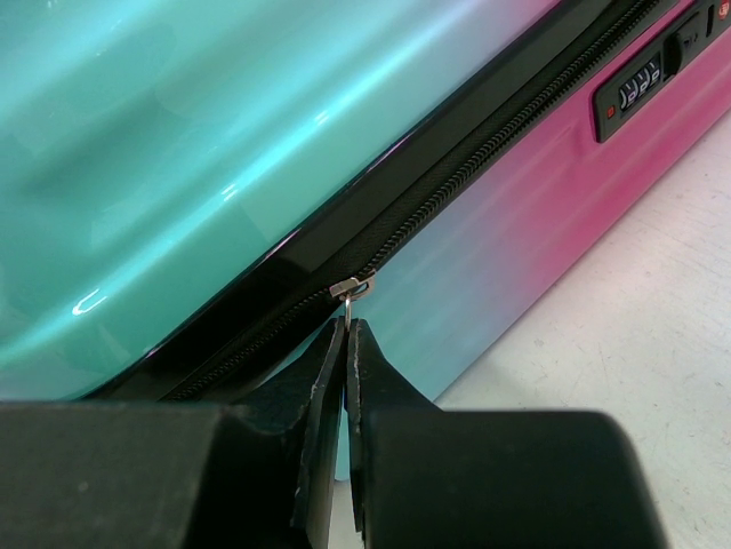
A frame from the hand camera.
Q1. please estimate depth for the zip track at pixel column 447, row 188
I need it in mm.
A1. Around 137mm.

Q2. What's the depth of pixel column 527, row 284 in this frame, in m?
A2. Maybe 0.208m.

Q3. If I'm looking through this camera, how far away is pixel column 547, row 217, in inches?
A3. That's 7.5in.

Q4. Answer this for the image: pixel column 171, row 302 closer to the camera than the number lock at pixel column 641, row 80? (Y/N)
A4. Y

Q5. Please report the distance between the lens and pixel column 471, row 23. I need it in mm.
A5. 121mm or so.

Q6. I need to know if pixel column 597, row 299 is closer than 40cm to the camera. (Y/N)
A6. Y

